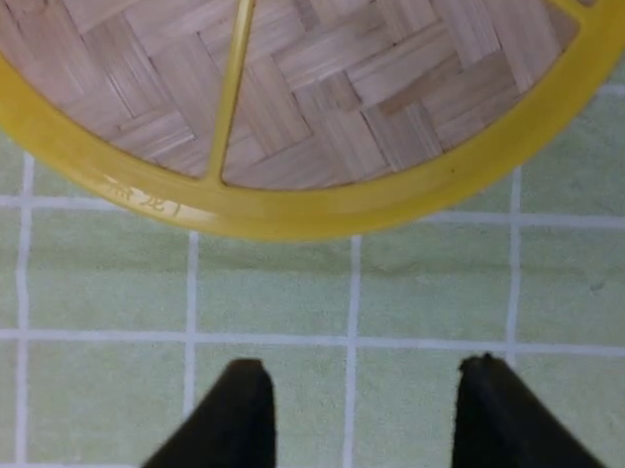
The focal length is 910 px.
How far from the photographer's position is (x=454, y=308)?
267 mm

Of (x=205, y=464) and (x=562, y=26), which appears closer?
(x=205, y=464)

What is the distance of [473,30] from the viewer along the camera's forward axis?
9.40 inches

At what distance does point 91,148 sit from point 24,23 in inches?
1.43

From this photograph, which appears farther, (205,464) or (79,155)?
(79,155)

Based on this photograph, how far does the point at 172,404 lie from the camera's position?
26.8 centimetres

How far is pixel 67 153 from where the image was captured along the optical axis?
0.808ft

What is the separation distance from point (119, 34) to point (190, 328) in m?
0.09

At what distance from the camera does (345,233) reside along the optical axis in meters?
0.25

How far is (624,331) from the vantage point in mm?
269

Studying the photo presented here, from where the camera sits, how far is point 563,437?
0.09m

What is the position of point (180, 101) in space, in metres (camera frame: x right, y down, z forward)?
(-0.035, -0.035, 0.241)

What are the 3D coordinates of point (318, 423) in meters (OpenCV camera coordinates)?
(0.002, 0.055, 0.269)

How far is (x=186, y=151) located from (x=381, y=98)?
5.4 centimetres

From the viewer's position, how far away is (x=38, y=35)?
24.0cm

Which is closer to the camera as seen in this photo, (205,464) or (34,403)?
(205,464)

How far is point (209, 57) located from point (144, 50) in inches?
0.67

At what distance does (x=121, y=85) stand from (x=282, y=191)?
0.166ft

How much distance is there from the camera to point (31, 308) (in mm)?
264

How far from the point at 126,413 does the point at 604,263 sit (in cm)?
14.6

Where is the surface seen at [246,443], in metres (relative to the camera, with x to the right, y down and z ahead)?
(-0.007, 0.021, 0.094)
